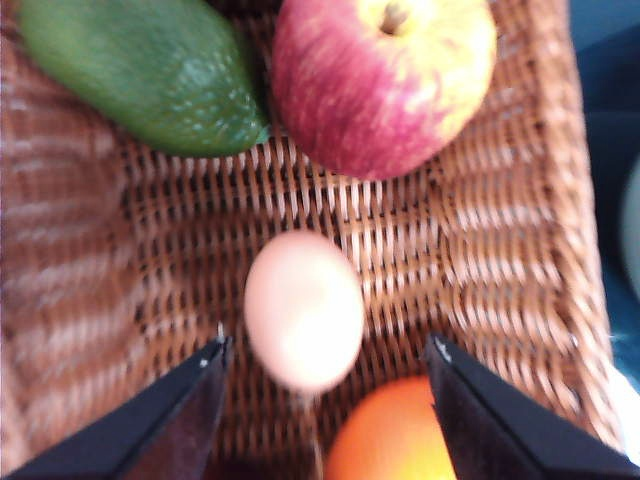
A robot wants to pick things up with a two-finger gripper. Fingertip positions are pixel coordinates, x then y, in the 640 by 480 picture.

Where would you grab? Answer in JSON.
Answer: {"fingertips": [[218, 304], [380, 301]]}

